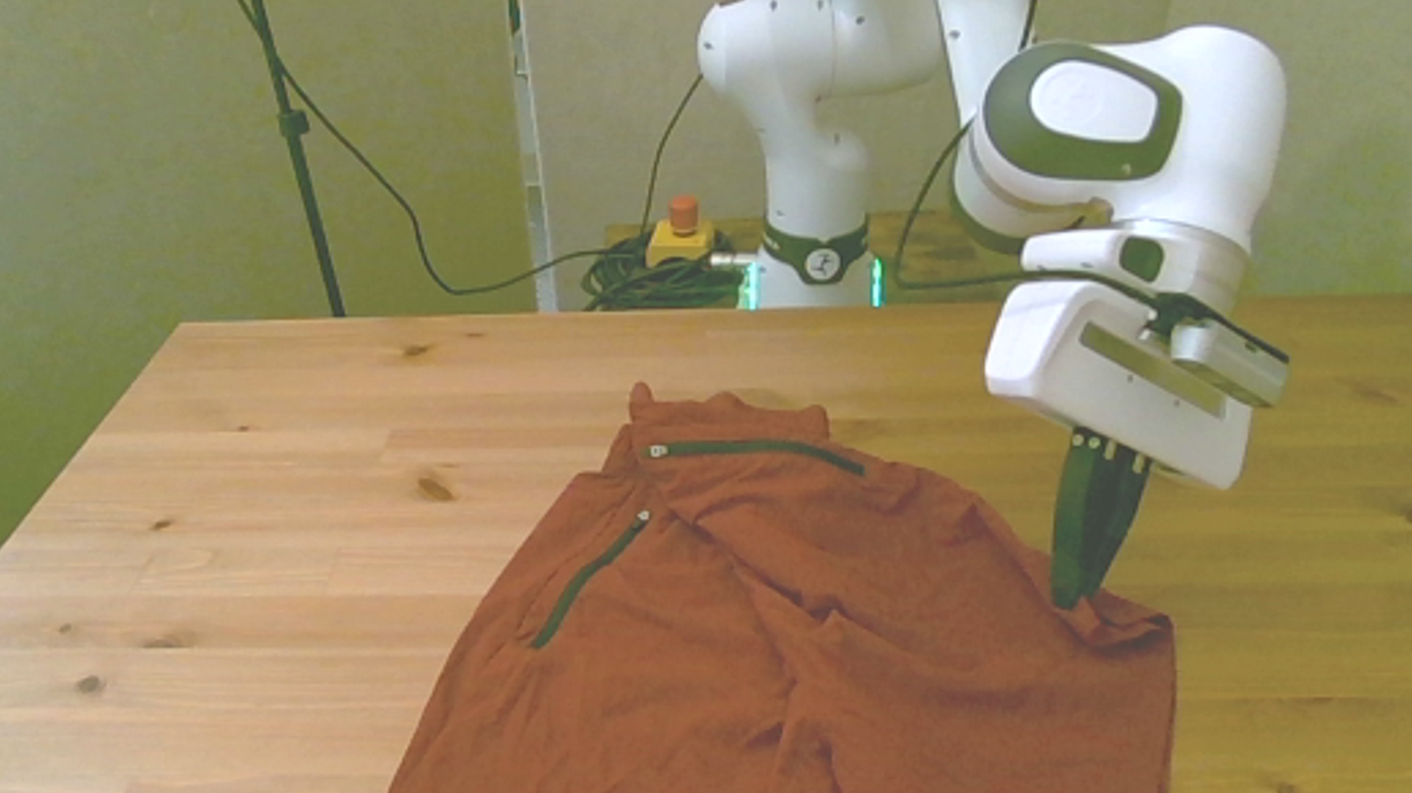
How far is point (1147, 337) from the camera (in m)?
0.614
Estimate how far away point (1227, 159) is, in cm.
60.6
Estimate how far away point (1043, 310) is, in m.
0.577
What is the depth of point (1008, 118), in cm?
62.5
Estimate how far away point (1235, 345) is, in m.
0.667
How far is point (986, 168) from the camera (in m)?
0.653
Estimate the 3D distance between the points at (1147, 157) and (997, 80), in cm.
9.6
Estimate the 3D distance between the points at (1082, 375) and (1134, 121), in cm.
14.8
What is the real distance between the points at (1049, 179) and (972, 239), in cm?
13.2
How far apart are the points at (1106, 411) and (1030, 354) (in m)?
0.067
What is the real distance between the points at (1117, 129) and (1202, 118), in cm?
5.2
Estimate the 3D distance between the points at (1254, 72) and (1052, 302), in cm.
19.0
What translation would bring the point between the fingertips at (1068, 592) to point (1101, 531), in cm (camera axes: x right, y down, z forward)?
1.6, -3.6, -0.6
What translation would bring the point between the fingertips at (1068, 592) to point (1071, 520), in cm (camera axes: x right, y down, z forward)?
0.1, -4.1, -0.2
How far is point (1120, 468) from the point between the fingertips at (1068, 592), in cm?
7.7
